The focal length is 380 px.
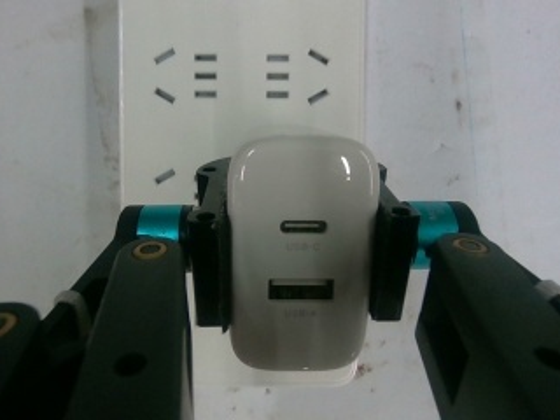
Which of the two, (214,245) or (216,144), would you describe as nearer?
(214,245)

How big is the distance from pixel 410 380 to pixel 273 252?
0.395ft

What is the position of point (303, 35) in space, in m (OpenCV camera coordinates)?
(0.008, -0.061, 0.133)

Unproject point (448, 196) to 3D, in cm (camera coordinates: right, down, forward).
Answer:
(7.3, -0.6, 17.0)

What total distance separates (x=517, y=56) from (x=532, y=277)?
131mm

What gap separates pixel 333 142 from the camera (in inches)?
3.62

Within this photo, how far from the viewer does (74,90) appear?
0.517 ft

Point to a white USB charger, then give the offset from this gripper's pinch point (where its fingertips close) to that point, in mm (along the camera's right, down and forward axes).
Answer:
[300, 254], offset (3, 4, -19)

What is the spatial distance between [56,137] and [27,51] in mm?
39

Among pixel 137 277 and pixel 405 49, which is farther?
pixel 405 49

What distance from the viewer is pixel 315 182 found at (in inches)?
3.60

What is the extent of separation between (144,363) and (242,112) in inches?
3.92

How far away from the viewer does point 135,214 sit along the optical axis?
92mm

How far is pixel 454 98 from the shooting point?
16.8 centimetres

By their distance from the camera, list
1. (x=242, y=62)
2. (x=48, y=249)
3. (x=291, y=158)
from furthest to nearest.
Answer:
(x=48, y=249) → (x=242, y=62) → (x=291, y=158)

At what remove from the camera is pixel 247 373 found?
0.129m

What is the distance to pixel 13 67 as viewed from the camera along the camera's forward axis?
0.510 ft

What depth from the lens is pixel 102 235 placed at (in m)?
0.162
